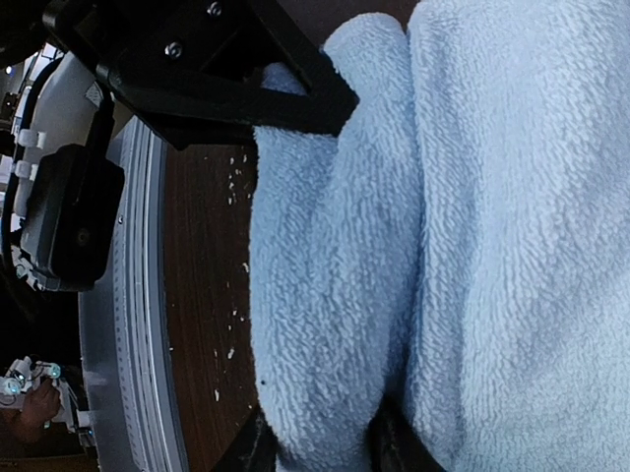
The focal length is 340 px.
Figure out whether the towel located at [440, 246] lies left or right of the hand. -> The answer is right.
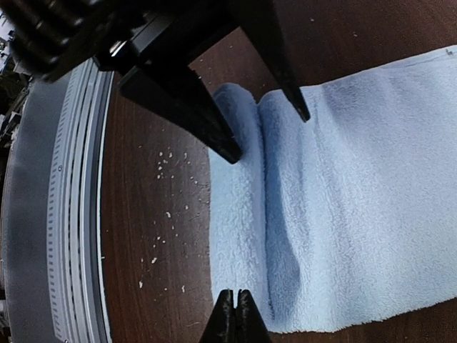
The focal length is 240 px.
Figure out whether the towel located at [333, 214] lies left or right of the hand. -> The answer is right.
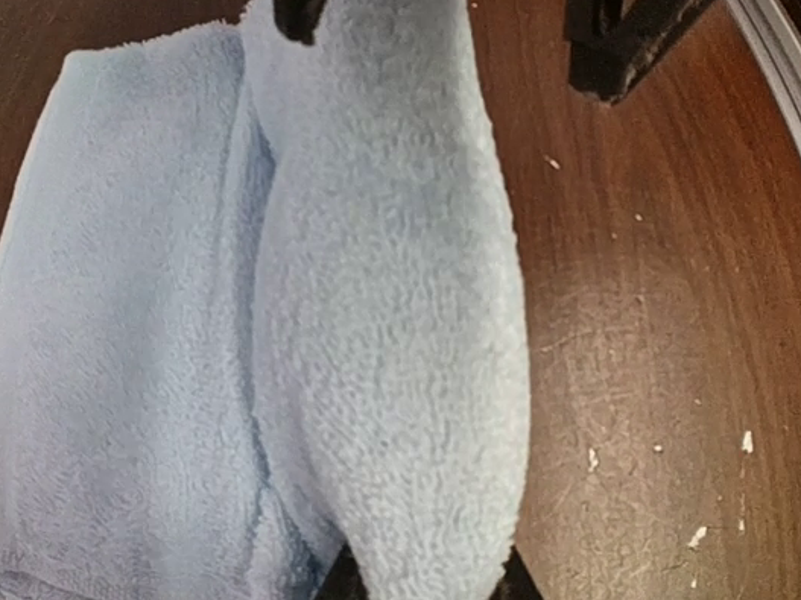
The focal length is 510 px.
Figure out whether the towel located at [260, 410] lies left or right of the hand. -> The answer is left.
